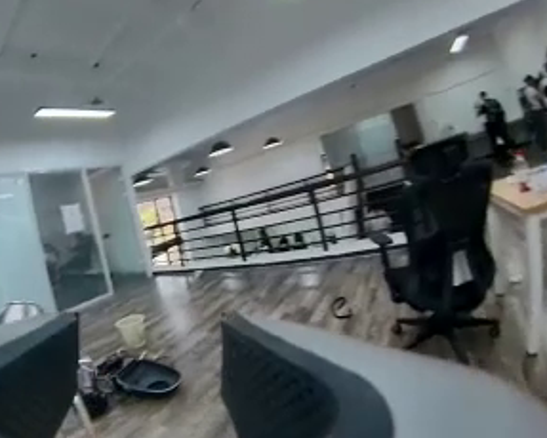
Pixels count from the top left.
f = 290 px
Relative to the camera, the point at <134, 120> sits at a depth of 4.83 metres.
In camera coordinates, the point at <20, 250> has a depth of 3.10 metres.
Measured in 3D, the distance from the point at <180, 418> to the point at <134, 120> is 4.99 metres.
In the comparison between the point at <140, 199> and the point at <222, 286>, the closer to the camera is the point at <222, 286>.
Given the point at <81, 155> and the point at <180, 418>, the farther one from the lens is the point at <81, 155>.
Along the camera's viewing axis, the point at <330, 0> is 3.22 metres out.
